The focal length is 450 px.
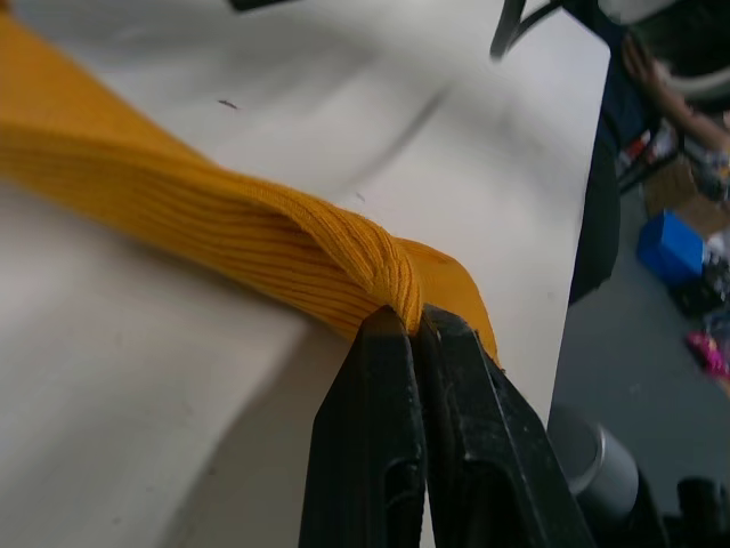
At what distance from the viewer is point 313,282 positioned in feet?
0.32

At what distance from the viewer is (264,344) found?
0.12 metres

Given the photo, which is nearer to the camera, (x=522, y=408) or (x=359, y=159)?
(x=522, y=408)

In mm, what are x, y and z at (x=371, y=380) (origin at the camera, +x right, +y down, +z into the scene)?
(1, 16, 65)

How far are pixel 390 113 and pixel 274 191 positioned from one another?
0.14 meters

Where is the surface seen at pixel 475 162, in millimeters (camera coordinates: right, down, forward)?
(57, -57, 233)

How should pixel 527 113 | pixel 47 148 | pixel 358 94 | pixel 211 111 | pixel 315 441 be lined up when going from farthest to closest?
pixel 527 113
pixel 358 94
pixel 211 111
pixel 47 148
pixel 315 441

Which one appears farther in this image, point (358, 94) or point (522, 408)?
point (358, 94)

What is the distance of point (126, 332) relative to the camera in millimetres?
106

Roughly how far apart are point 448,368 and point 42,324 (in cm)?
9.2

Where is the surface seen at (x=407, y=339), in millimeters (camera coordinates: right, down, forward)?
(7, 11, 73)

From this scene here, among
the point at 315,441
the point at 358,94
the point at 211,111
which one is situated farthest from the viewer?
the point at 358,94

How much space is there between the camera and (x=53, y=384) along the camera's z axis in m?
0.10

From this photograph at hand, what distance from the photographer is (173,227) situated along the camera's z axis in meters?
0.10

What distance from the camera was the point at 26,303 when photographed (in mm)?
101

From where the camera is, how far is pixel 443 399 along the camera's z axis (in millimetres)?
64

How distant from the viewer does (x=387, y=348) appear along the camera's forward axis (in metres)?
0.07

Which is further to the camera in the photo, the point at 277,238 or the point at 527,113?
the point at 527,113

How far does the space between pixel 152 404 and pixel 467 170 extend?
0.18 metres

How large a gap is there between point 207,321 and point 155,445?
0.102ft

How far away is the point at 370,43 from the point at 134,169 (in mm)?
191

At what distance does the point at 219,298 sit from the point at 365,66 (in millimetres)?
164

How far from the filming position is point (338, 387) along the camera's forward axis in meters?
0.07
